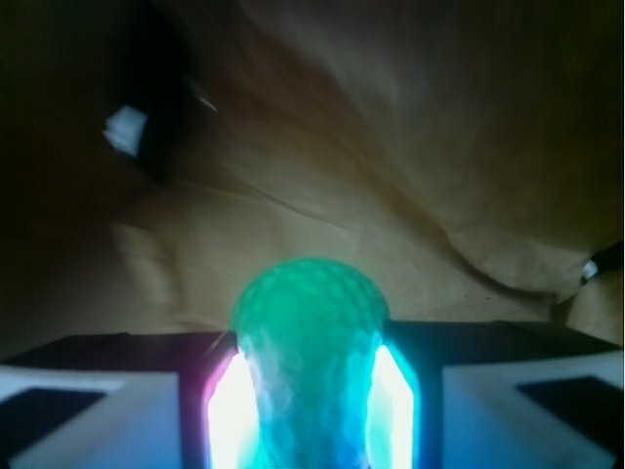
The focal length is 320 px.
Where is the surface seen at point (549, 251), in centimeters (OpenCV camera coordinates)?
(7.8, 0.4, 9.5)

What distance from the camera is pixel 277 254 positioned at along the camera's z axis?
0.361 ft

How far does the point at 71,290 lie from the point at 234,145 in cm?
6.9

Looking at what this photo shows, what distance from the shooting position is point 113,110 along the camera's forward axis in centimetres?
9.4

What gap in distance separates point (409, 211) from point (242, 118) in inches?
2.50

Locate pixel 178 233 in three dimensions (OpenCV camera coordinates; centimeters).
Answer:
(-3.9, -0.2, 10.7)

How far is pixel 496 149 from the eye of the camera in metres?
0.078

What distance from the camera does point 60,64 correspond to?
0.064m

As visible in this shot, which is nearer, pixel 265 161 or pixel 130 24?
pixel 130 24

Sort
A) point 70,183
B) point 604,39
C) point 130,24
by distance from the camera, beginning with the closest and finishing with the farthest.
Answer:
point 604,39 → point 130,24 → point 70,183

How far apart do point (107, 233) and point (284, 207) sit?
60mm

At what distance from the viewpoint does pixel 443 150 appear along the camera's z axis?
81 mm

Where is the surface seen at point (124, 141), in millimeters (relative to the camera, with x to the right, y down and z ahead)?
(-58, -33, 106)

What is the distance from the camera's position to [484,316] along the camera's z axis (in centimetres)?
10.6

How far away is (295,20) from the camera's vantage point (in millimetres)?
69

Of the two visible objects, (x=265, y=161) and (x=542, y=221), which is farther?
(x=265, y=161)

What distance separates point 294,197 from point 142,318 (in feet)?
0.207

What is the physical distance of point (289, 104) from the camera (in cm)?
9.5

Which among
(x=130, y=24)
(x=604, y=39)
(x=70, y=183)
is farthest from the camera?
(x=70, y=183)

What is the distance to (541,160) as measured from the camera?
0.248 feet

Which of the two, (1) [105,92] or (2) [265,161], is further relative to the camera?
(2) [265,161]

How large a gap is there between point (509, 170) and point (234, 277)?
0.276 feet

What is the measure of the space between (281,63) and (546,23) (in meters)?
0.057
